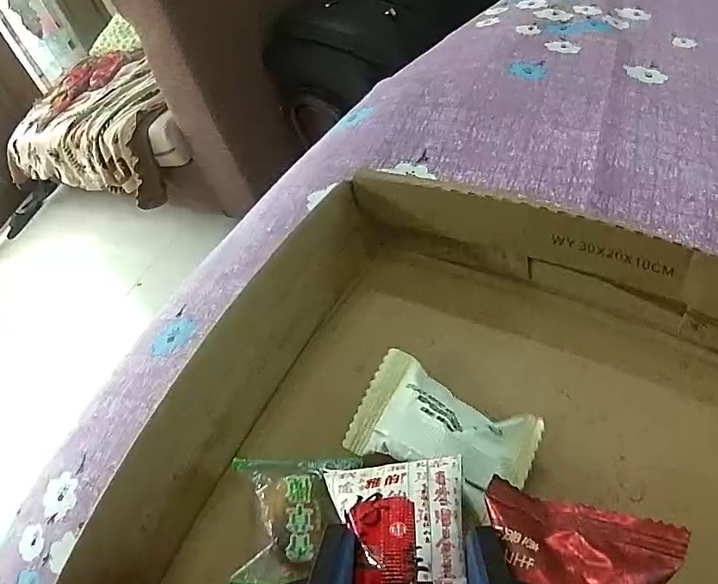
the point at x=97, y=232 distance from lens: 183.4 cm.
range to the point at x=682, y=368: 15.2 cm.
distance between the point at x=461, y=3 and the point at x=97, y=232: 145.6 cm.
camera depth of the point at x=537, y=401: 16.0 cm.
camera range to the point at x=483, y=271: 19.8 cm.
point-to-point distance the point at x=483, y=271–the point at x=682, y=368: 8.1 cm.
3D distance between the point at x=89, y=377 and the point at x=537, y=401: 146.2 cm.
